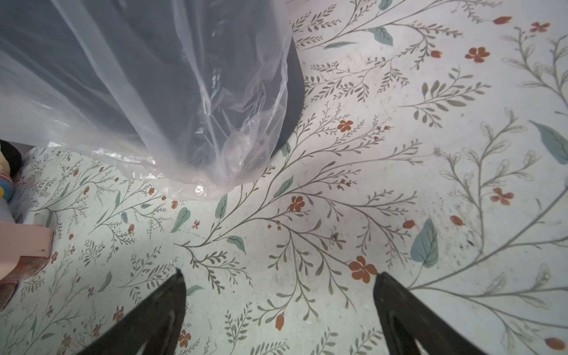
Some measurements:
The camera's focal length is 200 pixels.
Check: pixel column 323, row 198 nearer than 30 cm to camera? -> Yep.
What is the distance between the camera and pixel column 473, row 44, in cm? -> 18.8 cm.
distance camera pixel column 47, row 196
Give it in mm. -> 406 mm.
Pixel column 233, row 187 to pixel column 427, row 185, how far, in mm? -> 189 mm.
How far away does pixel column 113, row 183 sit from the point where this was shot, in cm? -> 33.5 cm.
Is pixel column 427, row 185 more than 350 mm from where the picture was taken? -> Nope.
